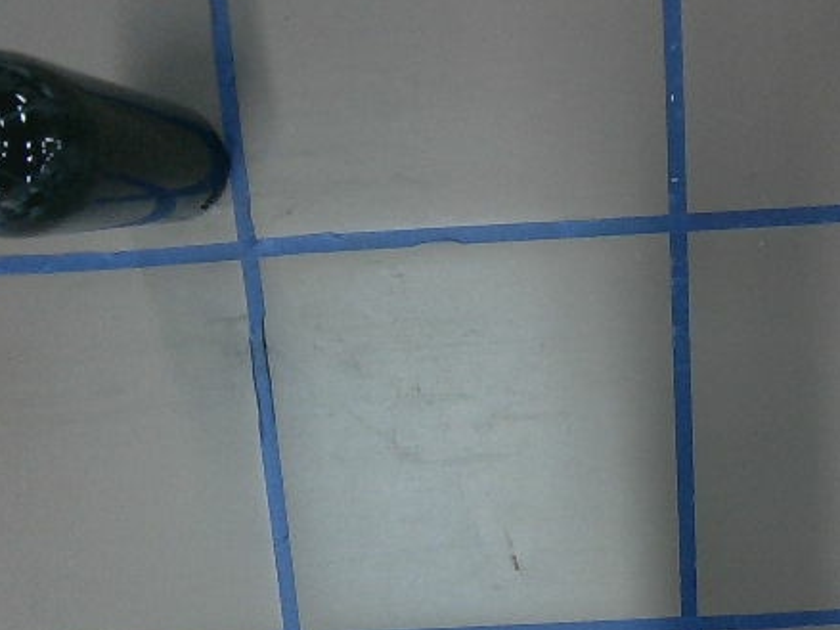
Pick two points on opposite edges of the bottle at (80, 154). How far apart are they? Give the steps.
Real span ≈ 6.2 cm
Opposite edges: (80, 75), (80, 228)
Apparent span = 228 - 75 = 153 px
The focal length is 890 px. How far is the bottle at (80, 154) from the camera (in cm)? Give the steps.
Distance from the camera = focal length · real span / apparent span = 890 · 6.2 / 153 = 36.1 cm
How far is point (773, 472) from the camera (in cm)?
51.4
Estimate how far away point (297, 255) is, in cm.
49.6
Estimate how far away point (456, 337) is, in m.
0.503
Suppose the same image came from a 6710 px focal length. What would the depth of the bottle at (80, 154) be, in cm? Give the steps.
Distance from the camera = focal length · real span / apparent span = 6710 · 6.2 / 153 = 271.9 cm
